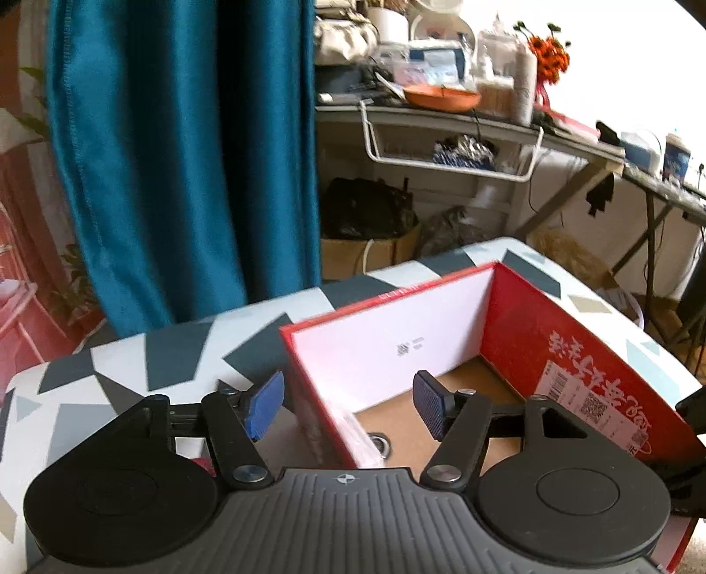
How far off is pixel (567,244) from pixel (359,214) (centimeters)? Close to 78.0 centimeters.
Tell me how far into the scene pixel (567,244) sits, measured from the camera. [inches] Estimated at 39.4 inches.
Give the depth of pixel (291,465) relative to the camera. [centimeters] Depth: 26.1 centimeters.
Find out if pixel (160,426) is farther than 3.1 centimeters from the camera Yes
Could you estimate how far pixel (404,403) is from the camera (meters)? About 0.306 meters from the camera.
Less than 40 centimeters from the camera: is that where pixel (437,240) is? No
